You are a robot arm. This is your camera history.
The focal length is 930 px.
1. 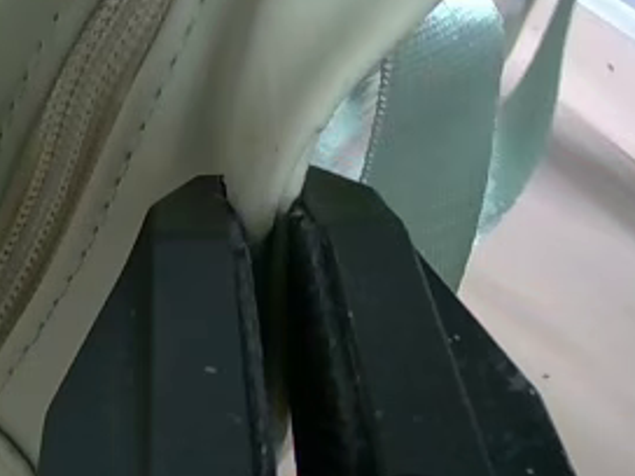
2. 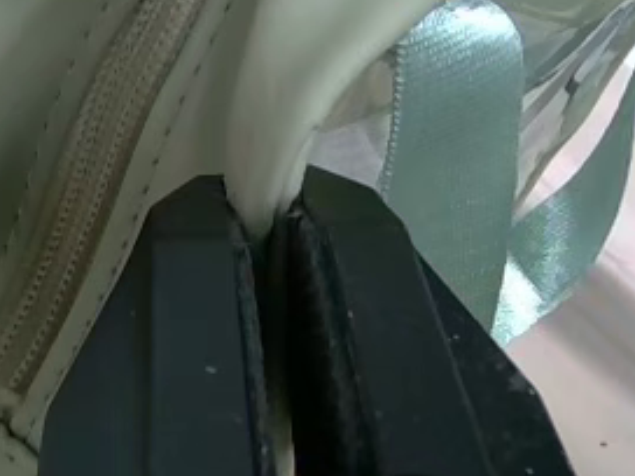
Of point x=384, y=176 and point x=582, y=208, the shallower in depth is point x=384, y=176.
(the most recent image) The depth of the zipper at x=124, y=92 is 10.4 cm.
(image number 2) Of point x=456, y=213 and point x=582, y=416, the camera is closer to point x=456, y=213.
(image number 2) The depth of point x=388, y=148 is 11.4 cm.
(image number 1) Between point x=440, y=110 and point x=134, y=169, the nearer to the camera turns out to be point x=134, y=169.
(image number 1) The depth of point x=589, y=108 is 54.3 cm.
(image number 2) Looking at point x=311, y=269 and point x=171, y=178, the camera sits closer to point x=311, y=269.
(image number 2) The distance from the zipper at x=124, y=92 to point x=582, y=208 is 13.2 cm.
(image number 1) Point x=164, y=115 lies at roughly 10.2 cm from the camera.
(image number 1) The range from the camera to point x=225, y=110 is 9.8 cm.
